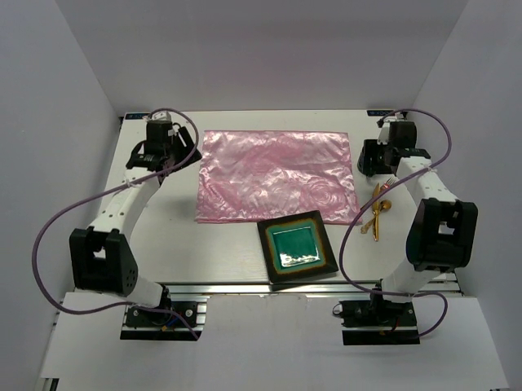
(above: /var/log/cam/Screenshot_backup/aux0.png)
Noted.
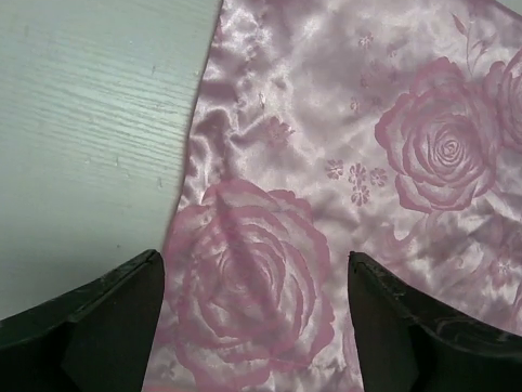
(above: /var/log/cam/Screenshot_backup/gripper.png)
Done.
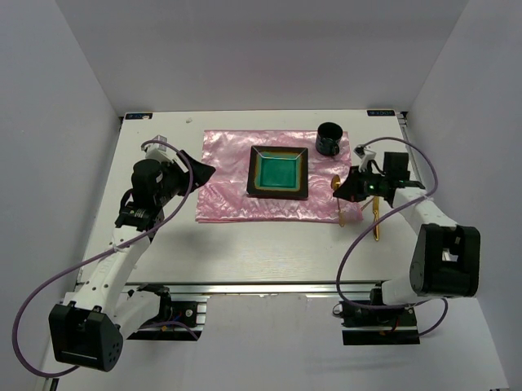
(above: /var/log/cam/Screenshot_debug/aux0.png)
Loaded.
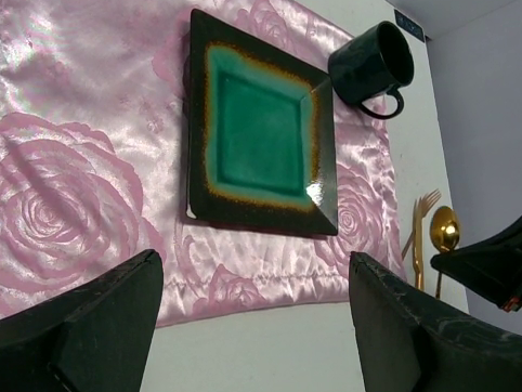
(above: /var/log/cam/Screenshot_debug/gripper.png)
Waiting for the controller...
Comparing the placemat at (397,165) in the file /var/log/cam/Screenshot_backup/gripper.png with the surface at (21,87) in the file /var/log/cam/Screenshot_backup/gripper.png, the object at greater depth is the placemat at (397,165) in the file /var/log/cam/Screenshot_backup/gripper.png.
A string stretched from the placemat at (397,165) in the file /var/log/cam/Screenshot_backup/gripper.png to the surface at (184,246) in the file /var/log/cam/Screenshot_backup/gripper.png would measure 19.4 cm.
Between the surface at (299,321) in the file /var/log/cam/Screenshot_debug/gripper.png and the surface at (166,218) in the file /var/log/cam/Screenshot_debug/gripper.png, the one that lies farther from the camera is the surface at (299,321) in the file /var/log/cam/Screenshot_debug/gripper.png.
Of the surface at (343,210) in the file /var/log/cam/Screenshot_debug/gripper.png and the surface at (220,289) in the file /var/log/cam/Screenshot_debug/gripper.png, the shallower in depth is the surface at (220,289) in the file /var/log/cam/Screenshot_debug/gripper.png.
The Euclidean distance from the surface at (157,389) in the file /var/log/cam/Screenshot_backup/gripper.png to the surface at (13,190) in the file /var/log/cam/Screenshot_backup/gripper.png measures 17.0 cm.
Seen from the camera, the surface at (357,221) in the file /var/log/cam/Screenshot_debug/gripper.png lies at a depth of 56.6 cm.
